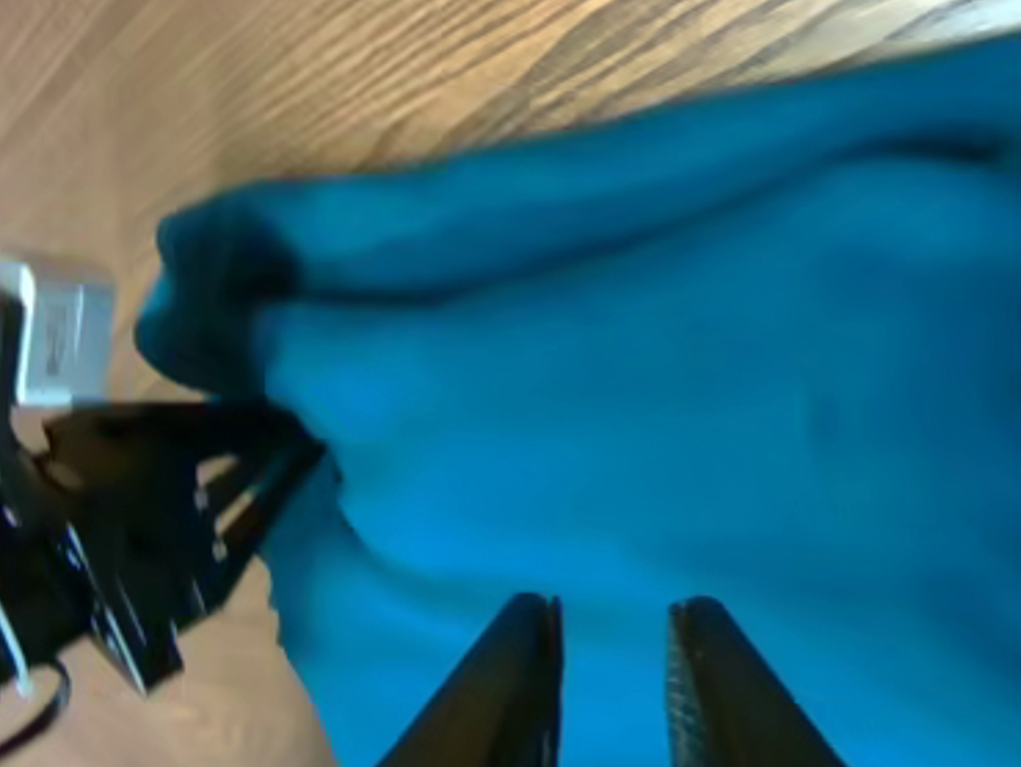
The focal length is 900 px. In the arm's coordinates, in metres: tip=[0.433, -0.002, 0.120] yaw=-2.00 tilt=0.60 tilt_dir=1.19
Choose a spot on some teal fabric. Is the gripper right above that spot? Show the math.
Teal fabric: pixel (757, 346)
Spot straight below the gripper: (931, 282)
Offset right in the picture: about -0.035 m
Offset up in the picture: about -0.025 m
Picture right, in the arm's axes = (cos(yaw), sin(yaw)) = (cos(-2.00), sin(-2.00)) = (-0.416, -0.909)
Picture up, in the arm's axes = (-sin(yaw), cos(yaw)) = (0.909, -0.416)
Move = offset right * picture right + offset up * picture up = -0.035 * (-0.416, -0.909) + (-0.025) * (0.909, -0.416) = (-0.008, 0.042) m
Goal = tip + move = (0.433, -0.002) + (-0.008, 0.042) = (0.425, 0.040) m
Distance to move = sqrt((-0.008)^2 + 0.042^2) = 0.043 m
Lined up (within 0.02 m)? 0.043 >= 0.02, so no
